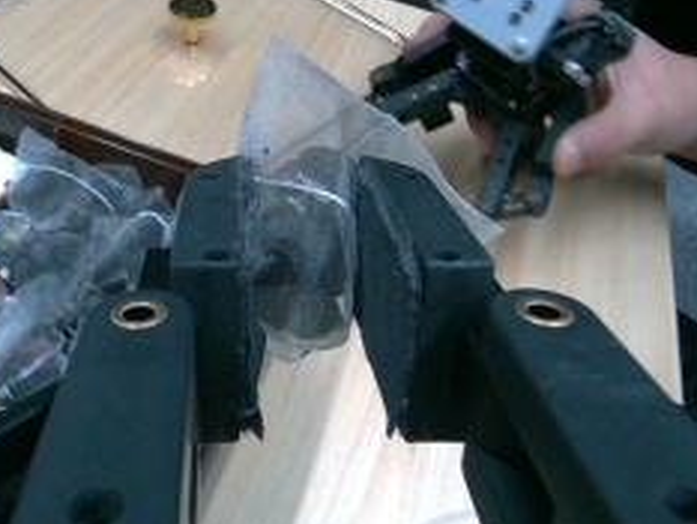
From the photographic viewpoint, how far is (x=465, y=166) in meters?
0.41

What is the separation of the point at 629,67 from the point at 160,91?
0.26m

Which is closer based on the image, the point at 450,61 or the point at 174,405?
the point at 174,405

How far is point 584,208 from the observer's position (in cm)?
40.7

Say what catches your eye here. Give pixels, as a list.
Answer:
- clear sachet [312,196]

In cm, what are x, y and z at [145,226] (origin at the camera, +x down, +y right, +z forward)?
(-1.5, -8.6, 26.4)

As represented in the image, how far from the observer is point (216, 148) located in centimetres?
37.5

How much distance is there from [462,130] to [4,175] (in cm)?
28.1

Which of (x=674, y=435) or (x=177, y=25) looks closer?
(x=674, y=435)

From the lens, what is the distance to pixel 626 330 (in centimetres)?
35.3

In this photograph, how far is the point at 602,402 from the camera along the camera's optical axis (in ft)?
0.22

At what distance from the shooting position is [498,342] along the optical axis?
0.08 meters

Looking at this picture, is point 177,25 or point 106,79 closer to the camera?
point 106,79

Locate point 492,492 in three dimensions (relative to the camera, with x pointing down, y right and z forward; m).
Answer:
(0.026, 0.016, 0.078)

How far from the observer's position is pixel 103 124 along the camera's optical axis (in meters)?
0.37

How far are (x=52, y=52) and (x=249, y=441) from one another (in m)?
0.29

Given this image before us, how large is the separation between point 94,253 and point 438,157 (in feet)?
0.76

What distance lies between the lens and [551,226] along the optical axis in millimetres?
391
